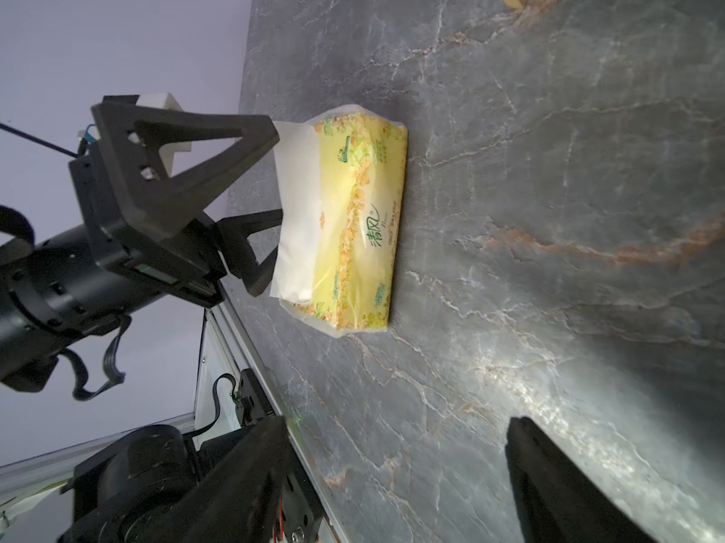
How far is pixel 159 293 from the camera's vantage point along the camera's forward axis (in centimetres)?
20.1

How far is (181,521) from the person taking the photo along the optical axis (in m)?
0.065

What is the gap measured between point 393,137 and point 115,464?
1.073ft

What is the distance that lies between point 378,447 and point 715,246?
0.675 feet

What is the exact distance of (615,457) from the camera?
0.109 m

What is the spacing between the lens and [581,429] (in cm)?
11.7

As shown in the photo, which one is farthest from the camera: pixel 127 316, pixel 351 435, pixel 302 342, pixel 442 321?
pixel 302 342

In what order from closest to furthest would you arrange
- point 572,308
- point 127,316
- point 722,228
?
1. point 722,228
2. point 572,308
3. point 127,316

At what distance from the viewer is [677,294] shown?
0.306 ft

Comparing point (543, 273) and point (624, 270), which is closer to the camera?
point (624, 270)

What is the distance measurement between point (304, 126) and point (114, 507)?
0.942 feet

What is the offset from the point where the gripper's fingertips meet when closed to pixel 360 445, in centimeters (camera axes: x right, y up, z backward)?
(-1.1, -7.4, -13.8)

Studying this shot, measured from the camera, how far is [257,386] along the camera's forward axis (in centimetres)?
38.0

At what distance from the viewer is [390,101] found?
0.646 feet

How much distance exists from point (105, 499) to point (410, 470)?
9.27 inches

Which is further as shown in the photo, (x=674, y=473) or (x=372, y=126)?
(x=372, y=126)

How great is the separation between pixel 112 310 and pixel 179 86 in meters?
0.346

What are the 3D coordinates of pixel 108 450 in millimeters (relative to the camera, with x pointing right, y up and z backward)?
(-216, -143, -289)

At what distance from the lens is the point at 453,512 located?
168 mm

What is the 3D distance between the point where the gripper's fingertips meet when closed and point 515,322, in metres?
0.079

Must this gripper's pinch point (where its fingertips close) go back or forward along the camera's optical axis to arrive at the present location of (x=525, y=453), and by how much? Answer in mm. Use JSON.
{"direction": "back", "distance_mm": 19}

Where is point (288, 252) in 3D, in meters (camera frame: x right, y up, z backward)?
(-0.048, 0.012, -0.211)

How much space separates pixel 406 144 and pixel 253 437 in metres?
0.161

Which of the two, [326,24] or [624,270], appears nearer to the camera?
[624,270]

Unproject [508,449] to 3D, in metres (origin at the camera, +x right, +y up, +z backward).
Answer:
(0.045, -0.051, -0.090)

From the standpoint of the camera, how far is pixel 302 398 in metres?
0.303

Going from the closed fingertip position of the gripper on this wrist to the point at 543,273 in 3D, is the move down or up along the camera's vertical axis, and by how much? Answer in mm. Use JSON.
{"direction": "up", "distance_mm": 48}
